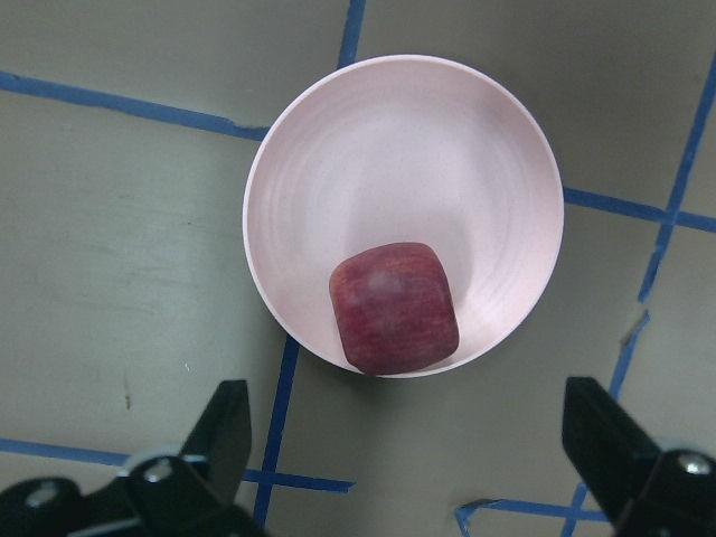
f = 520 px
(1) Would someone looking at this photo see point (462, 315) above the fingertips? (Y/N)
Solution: Y.
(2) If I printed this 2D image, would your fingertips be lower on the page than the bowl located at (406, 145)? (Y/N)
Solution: Y.
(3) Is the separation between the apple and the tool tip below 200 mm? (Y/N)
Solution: Y.
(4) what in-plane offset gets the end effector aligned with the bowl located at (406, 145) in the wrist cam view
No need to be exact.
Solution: Right: 9 mm, up: 77 mm.
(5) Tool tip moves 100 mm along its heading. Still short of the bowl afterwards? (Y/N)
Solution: Y.
